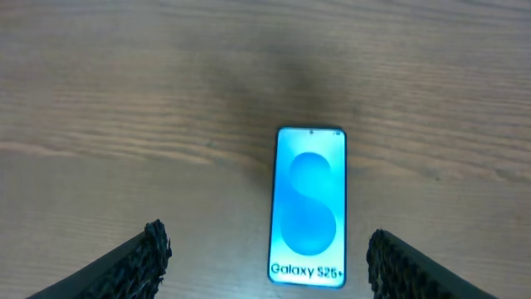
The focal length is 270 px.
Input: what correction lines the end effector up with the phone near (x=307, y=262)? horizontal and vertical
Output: Right by 40 millimetres, then down by 142 millimetres.
